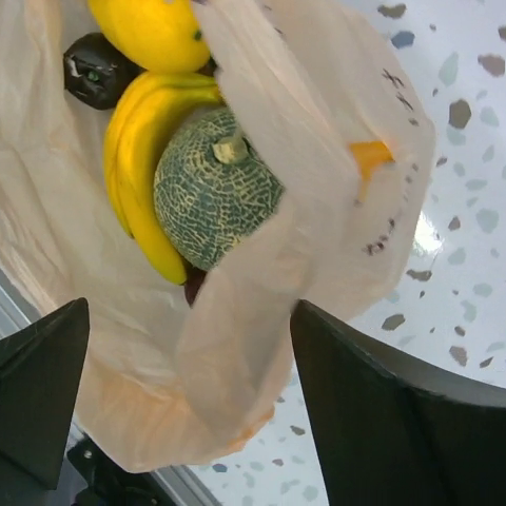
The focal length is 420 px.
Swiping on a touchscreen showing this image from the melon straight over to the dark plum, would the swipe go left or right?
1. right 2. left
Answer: 2. left
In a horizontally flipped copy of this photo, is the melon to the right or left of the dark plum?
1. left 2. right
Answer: 1. left
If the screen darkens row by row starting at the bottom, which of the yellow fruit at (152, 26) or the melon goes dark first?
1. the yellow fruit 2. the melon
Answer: 2. the melon
